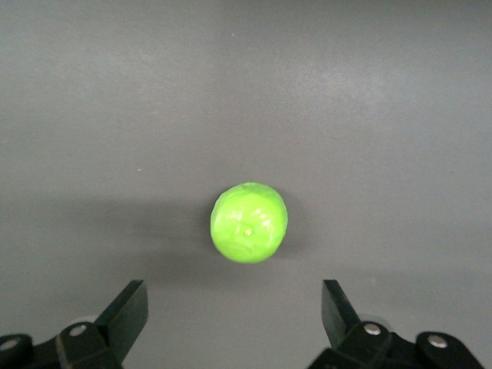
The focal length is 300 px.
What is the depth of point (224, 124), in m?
0.315
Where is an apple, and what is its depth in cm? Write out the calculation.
Position in the image: (248, 222)
Endpoints: (210, 222), (287, 222)
Apparent size = 287 - 210 = 77 px
Actual size ~ 7.4 cm
Depth = focal length * actual size / apparent size = 300 * 7.4 / 77 = 28.8 cm
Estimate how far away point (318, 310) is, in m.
0.346
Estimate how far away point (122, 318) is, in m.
0.124
